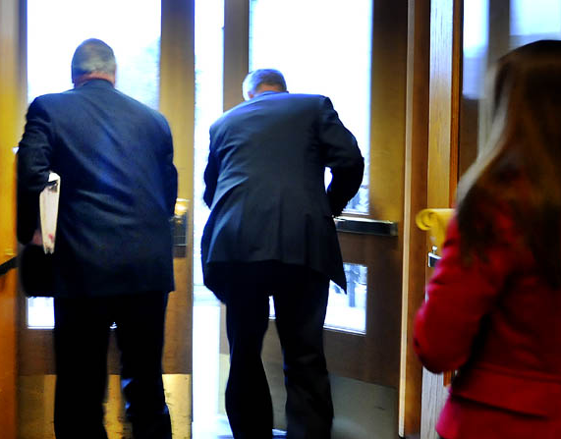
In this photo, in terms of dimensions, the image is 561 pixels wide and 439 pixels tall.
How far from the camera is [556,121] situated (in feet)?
4.44

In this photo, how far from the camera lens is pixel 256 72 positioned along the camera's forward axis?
10.1 ft

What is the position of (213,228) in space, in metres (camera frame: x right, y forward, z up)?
(-0.22, 2.93, -0.03)

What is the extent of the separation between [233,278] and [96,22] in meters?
1.19

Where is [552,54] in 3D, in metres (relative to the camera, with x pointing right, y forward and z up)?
(0.42, 1.39, 0.26)

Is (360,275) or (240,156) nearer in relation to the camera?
(240,156)

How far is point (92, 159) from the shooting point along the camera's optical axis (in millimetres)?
2693

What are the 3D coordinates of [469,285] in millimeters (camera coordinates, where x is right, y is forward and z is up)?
(289, 1380, -101)

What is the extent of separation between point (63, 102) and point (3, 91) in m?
0.30

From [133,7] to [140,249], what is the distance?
1118 millimetres

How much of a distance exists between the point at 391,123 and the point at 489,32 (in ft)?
2.34

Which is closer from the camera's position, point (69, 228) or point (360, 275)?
point (69, 228)

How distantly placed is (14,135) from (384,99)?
1.35m

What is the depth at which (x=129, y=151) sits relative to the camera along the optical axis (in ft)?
8.97

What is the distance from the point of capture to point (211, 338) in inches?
218

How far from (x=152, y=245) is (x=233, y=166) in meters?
0.38

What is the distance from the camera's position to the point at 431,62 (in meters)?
2.78

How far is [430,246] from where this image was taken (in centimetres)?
329

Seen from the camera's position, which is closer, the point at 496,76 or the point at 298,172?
the point at 496,76

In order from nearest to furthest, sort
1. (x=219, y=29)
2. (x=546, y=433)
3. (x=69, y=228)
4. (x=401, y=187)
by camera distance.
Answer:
(x=546, y=433) → (x=69, y=228) → (x=401, y=187) → (x=219, y=29)

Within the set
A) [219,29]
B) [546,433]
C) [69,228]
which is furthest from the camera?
[219,29]

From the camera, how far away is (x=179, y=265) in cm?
351

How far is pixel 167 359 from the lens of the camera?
11.6 ft
